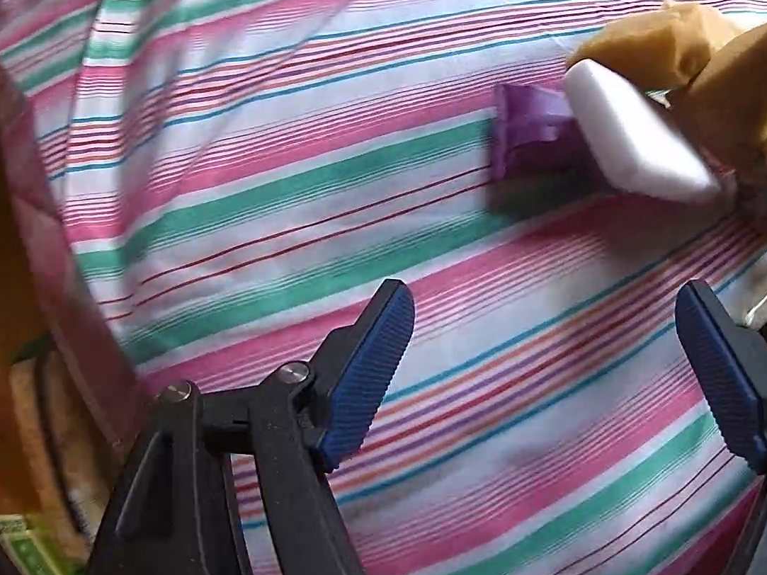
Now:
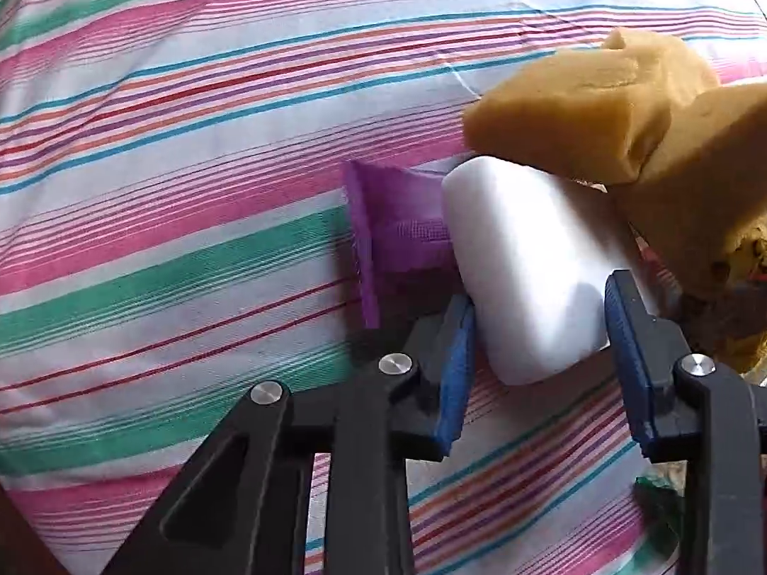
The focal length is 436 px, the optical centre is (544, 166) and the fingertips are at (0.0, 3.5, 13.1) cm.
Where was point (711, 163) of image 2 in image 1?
[739, 75]
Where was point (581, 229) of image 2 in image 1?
[657, 118]
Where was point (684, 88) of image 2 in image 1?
[719, 36]
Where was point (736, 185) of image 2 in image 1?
[759, 90]
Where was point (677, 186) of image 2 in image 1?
[717, 95]
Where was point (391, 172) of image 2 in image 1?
[529, 87]
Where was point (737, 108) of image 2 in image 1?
[753, 37]
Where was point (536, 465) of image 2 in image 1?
[639, 301]
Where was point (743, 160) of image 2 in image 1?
[762, 72]
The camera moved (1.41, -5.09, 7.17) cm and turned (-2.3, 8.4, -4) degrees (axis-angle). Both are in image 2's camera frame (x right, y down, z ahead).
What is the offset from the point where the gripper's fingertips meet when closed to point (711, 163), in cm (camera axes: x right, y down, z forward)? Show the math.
In image 1: (739, 75)
Lens distortion: too large to triangulate
Estimated depth ≈ 15.4 cm
Right of the camera ≈ 6.2 cm
Down from the camera ≈ -0.1 cm
Offset = (right, down, depth) - fingertips = (6.2, -0.1, 15.4) - (0.0, 3.5, 13.1) = (6.2, -3.6, 2.3) cm
Between the fingers? no
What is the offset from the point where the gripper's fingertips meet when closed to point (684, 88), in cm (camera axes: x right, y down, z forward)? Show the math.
In image 1: (719, 36)
Lens distortion: too large to triangulate
Estimated depth ≈ 21.3 cm
Right of the camera ≈ 7.2 cm
Down from the camera ≈ -4.0 cm
Offset = (right, down, depth) - fingertips = (7.2, -4.0, 21.3) - (0.0, 3.5, 13.1) = (7.2, -7.5, 8.2) cm
Between the fingers? no
